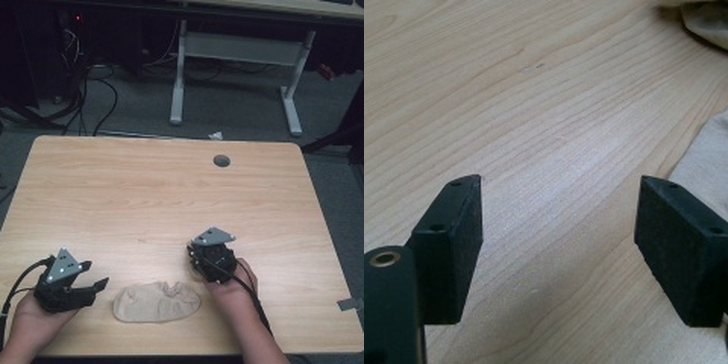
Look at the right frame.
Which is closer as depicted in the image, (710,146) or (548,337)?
(548,337)

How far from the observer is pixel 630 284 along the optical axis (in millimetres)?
143

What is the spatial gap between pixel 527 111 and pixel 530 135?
0.062ft

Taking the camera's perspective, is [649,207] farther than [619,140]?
No

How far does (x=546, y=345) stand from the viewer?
0.13m

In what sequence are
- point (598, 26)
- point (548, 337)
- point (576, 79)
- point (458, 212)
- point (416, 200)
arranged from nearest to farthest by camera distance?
point (458, 212), point (548, 337), point (416, 200), point (576, 79), point (598, 26)

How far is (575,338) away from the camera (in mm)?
129

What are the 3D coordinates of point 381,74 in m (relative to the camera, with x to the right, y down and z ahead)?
(-0.106, -0.069, 0.206)

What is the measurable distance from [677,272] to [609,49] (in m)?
0.19

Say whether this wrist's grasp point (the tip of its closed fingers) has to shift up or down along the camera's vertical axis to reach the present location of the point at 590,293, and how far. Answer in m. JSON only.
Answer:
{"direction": "down", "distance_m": 0.039}

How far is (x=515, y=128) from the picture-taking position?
0.615ft

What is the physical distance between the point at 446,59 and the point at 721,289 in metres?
0.21

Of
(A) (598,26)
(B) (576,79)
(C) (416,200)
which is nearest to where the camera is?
(C) (416,200)

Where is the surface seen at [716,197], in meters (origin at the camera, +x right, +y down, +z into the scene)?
(0.086, 0.008, 0.170)

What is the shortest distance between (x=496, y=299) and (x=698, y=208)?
8.9cm

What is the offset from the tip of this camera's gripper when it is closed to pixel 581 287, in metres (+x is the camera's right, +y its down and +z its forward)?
(0.012, 0.037, 0.027)

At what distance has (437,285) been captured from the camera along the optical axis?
0.07m

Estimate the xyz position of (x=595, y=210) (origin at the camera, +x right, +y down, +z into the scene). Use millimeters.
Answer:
(24, 14, 162)

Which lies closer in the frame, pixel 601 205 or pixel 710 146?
pixel 601 205

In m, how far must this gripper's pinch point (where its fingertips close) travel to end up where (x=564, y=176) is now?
0.06

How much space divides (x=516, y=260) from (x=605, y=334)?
0.154ft

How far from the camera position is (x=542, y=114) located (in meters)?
0.20

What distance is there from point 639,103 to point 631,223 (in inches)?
3.28

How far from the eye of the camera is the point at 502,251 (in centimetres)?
14.7

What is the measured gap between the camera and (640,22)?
254 millimetres

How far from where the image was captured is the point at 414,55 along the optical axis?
21.8 cm

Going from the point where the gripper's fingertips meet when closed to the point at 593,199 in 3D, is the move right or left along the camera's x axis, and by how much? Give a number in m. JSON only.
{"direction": "right", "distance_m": 0.020}
